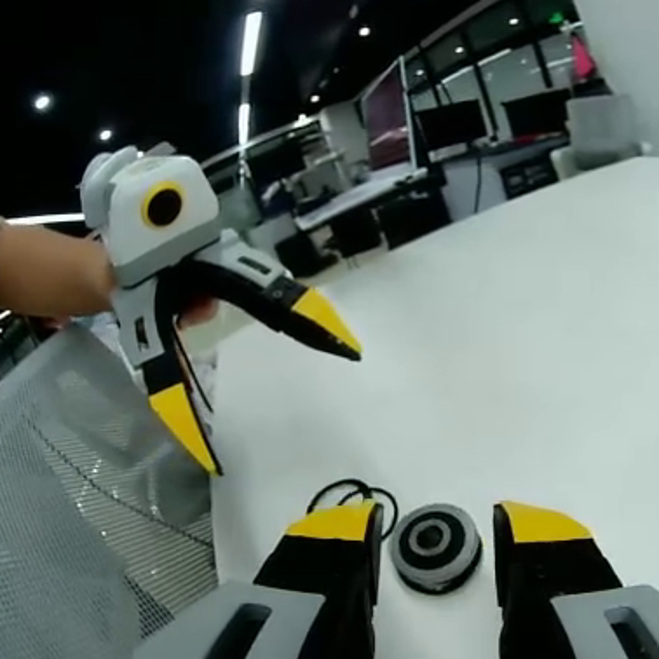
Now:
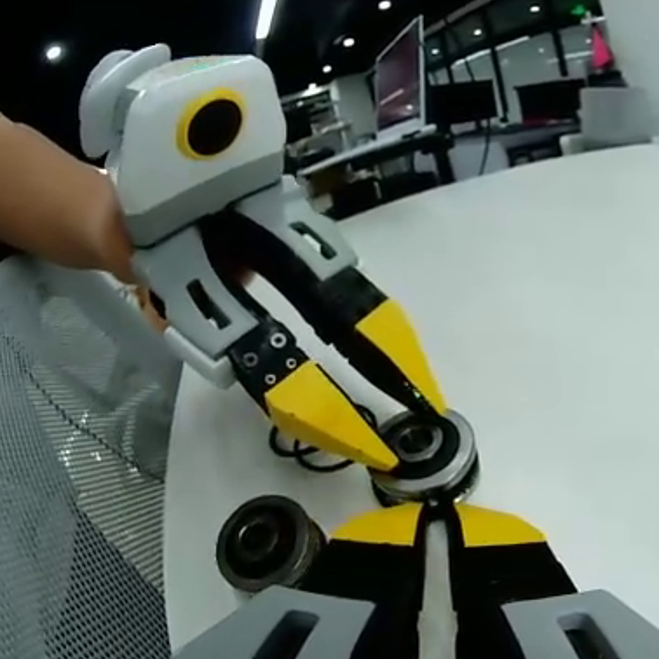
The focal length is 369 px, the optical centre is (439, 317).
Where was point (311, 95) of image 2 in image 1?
[301, 126]
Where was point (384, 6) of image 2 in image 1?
[364, 32]
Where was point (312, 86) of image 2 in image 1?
[302, 116]
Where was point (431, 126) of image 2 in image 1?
[422, 169]
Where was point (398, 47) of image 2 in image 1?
[382, 87]
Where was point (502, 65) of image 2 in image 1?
[487, 80]
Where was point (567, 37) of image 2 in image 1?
[548, 46]
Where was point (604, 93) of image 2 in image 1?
[589, 102]
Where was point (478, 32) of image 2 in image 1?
[459, 50]
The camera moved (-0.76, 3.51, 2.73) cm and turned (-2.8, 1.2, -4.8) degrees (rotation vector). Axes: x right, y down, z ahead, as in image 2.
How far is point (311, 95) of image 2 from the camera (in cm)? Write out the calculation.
Match in image 1: (301, 126)
Lens distortion: too large to triangulate
Depth ~ 373.1 cm
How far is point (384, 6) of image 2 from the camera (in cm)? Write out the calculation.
Match in image 1: (364, 32)
Lens distortion: too large to triangulate
Depth ~ 287.6 cm
